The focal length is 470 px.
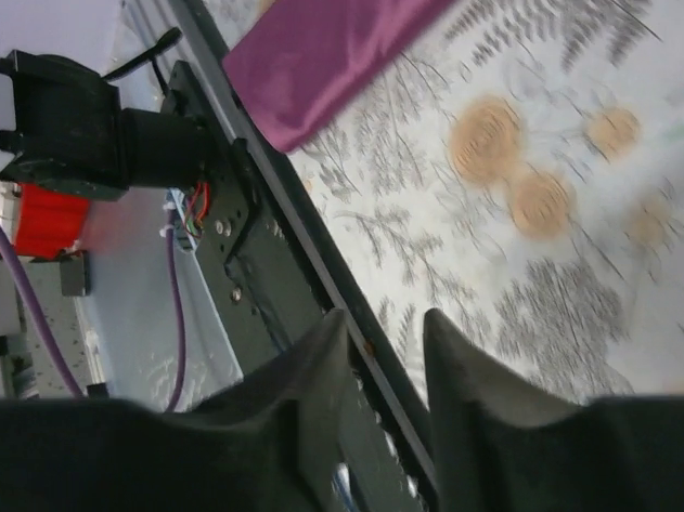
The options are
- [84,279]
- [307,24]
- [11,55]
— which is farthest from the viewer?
[84,279]

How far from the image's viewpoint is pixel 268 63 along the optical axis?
30.0cm

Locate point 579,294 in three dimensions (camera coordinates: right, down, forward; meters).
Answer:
(0.096, 0.016, 0.180)

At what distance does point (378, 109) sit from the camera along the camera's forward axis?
26.4cm

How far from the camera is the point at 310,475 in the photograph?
0.071 m

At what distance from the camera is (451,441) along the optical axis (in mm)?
66

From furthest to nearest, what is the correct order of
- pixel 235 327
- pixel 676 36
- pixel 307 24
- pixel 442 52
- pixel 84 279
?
pixel 84 279, pixel 235 327, pixel 307 24, pixel 442 52, pixel 676 36

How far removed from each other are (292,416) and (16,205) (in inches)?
31.34

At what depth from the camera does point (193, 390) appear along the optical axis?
0.465 metres

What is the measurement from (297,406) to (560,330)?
0.489 ft

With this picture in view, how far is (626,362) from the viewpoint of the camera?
0.167 metres

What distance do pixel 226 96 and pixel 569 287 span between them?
0.325m

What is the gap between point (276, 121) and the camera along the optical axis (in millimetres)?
305

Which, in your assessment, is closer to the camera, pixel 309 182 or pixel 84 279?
pixel 309 182

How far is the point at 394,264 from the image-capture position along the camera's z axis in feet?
0.850

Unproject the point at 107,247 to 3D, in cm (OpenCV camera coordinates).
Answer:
(-32.3, -1.2, 68.1)

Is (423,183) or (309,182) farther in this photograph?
(309,182)

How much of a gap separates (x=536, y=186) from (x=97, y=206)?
2.234 feet

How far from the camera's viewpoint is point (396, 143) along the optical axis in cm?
25.5

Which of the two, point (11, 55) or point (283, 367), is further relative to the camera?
point (11, 55)

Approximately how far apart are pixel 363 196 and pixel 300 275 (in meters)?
0.079

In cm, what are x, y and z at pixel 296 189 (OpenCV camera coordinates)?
(-3.1, -4.6, 33.3)

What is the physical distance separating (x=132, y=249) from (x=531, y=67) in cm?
52.8
